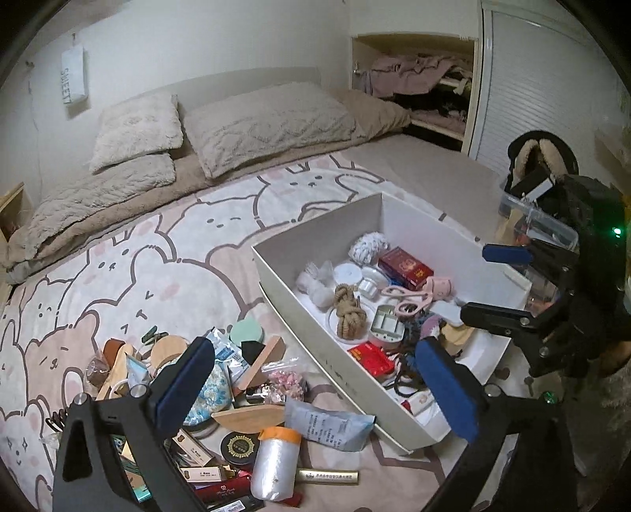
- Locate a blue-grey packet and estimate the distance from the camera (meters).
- 327,429, 0.219 m
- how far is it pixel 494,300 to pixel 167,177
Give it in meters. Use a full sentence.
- A string stretched from pixel 494,300 to pixel 167,177 would measure 0.917 m.
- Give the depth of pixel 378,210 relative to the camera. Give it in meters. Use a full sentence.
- In camera coordinates, pixel 378,210 has a depth of 0.439 m.
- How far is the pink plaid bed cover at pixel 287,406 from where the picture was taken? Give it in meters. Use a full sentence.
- I don't see any pink plaid bed cover in this image.
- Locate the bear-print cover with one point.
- 138,276
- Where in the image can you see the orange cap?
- 281,434
